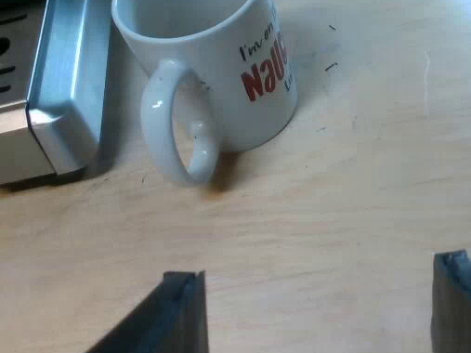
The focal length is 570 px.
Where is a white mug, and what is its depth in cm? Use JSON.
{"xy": [208, 55], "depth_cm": 28.4}
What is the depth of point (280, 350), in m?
0.278
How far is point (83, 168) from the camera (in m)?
0.367
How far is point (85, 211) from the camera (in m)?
0.347
